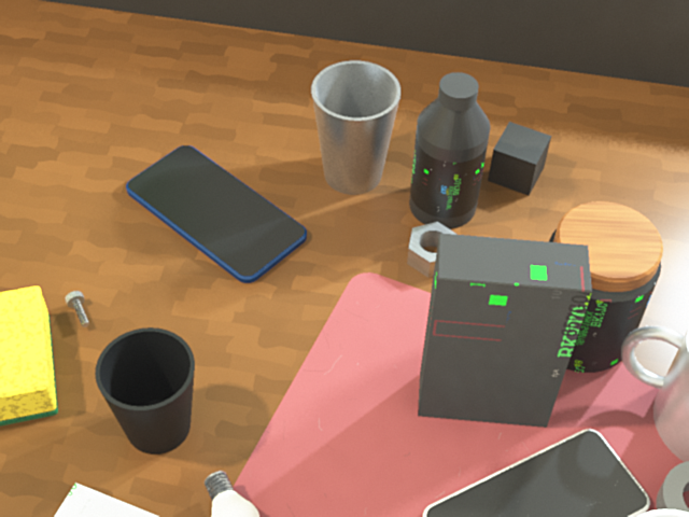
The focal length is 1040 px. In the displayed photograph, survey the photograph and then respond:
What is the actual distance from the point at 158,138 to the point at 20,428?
31.1cm

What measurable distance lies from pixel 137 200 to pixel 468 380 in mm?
344

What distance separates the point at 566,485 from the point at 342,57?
49.4 centimetres

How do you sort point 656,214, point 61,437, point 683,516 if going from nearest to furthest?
point 683,516 → point 61,437 → point 656,214

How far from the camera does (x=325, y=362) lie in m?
0.80

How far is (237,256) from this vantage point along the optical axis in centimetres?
85.4

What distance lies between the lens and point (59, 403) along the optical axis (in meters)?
0.77

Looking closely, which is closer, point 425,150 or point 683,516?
point 683,516

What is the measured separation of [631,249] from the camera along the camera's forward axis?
2.386 ft

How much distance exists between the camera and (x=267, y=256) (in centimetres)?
85.5

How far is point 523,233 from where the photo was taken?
888 millimetres

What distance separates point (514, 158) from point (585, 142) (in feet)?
0.34

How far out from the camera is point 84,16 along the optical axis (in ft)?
3.49

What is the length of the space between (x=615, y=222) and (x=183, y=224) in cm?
35.5

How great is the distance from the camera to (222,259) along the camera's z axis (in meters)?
0.85

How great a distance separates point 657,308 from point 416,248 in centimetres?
20.0

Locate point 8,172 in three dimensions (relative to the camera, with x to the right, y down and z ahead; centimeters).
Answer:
(-29.8, -7.6, 92.1)

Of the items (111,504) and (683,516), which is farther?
(111,504)

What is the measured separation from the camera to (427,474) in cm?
74.1

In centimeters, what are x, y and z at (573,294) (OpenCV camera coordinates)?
(14.2, 2.2, 64.4)

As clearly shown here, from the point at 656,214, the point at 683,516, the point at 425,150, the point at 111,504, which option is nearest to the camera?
the point at 683,516

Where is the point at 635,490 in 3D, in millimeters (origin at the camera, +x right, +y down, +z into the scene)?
(203, 162, 727)
